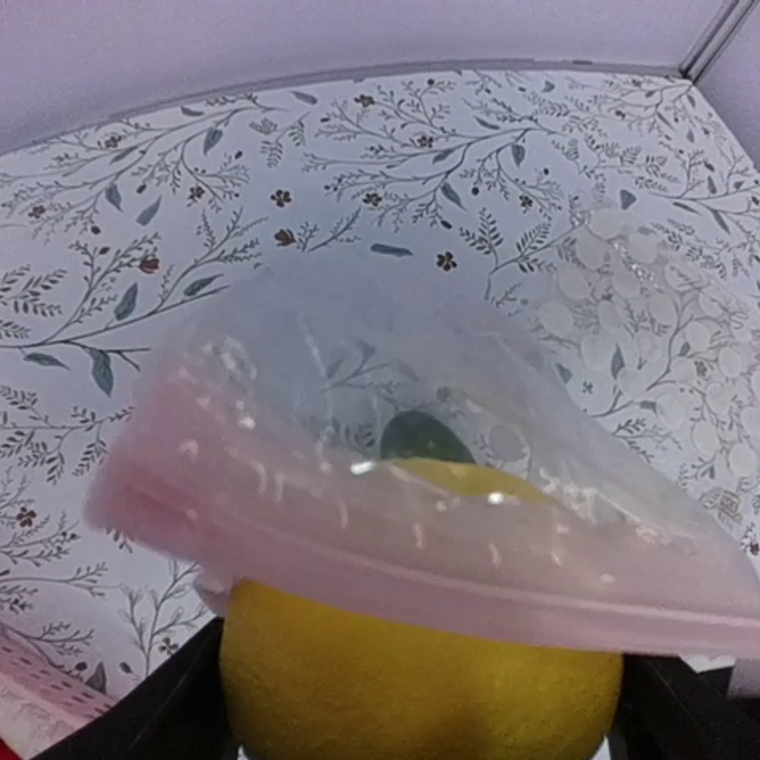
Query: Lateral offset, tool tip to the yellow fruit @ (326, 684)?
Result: Left 1.3 centimeters.
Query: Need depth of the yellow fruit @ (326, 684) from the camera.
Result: About 6.5 centimeters.
